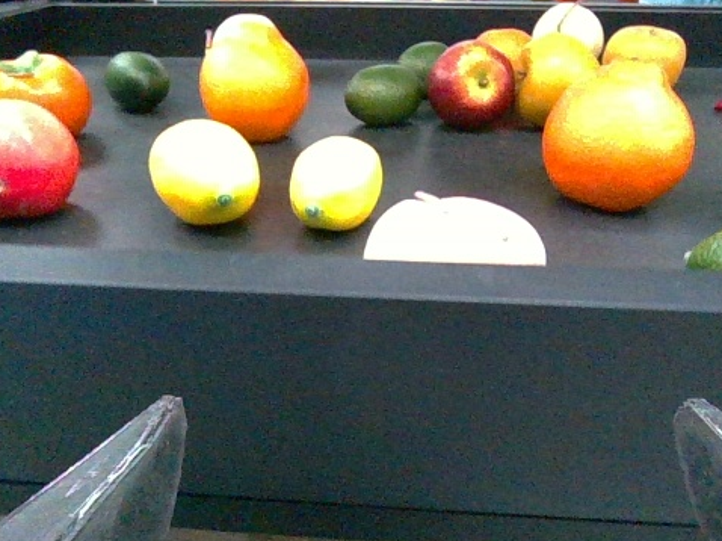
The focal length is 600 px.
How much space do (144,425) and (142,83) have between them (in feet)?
1.97

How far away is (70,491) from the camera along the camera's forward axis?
74mm

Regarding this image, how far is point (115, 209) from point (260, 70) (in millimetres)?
184

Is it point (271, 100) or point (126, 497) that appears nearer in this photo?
point (126, 497)

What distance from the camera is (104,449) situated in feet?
0.27

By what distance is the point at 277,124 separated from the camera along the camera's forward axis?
53.5 cm

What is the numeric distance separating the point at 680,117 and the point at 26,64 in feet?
1.69

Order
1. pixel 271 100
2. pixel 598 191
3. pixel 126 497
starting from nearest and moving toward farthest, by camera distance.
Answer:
pixel 126 497, pixel 598 191, pixel 271 100

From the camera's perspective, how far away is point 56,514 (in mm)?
70

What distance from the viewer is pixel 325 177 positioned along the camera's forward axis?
36.9cm

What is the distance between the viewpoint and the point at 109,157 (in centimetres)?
51.5

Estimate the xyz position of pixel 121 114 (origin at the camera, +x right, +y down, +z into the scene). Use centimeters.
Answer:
(-24.9, -16.3, 63.5)

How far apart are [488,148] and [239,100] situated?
21.8 cm

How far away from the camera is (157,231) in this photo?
38.8cm

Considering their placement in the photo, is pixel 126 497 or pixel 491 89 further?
pixel 491 89

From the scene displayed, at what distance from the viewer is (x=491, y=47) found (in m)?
0.57

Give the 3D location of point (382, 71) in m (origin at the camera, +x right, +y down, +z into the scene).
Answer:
(0.021, -0.187, 0.570)
